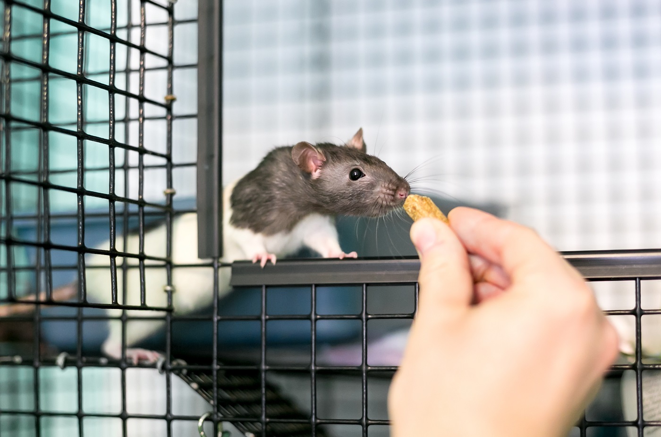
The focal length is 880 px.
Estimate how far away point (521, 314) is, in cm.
29.1
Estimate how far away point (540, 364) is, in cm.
29.0
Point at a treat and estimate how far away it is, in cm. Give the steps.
Pixel: (422, 208)
Endpoints: (404, 201), (447, 218)
Apparent span = √((447 − 404)² + (218 − 201)²) = 46 px
Actual span ≈ 1.9 cm
Distance from the camera = focal length × actual span / apparent span = 880 × 1.9 / 46 = 36.3 cm
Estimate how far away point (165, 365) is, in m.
0.469
